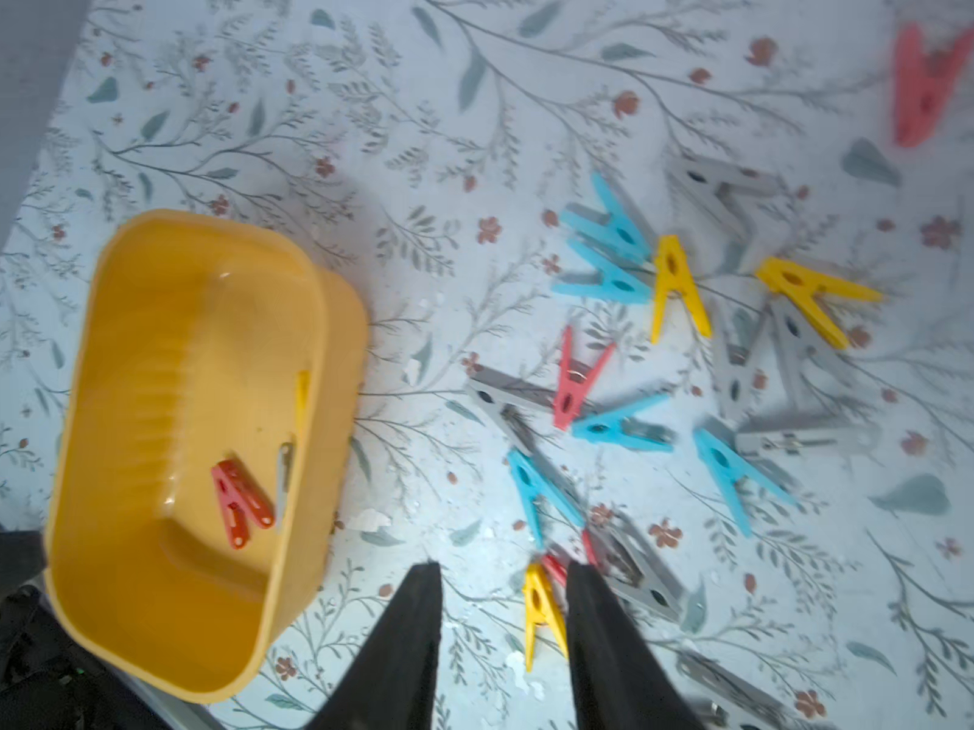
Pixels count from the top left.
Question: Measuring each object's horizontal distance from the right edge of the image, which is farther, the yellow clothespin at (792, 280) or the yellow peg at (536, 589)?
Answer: the yellow peg

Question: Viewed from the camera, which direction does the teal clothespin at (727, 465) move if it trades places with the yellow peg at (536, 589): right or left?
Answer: left

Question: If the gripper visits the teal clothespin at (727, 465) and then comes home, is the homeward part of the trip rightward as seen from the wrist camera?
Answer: no

